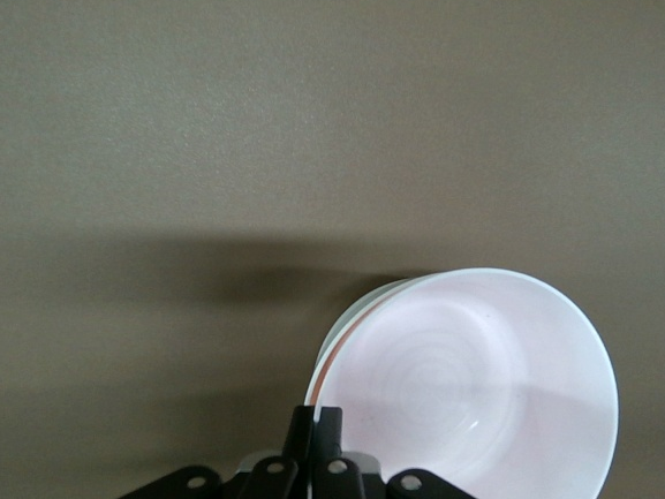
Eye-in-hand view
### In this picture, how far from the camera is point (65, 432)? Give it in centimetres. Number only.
18.6

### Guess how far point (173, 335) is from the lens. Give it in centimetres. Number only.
18.9

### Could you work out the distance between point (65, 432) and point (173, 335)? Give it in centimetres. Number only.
6.0

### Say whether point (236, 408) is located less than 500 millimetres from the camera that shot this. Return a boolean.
true

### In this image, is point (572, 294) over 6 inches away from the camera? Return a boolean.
true

